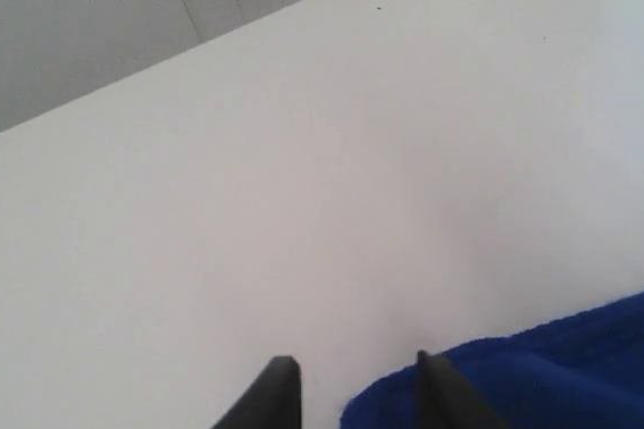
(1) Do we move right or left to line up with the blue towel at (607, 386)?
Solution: Right!
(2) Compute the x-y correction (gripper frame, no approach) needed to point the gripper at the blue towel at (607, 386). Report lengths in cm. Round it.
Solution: 8 cm right, 3 cm down.
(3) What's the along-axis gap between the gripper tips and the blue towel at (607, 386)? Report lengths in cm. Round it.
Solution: 5 cm forward.
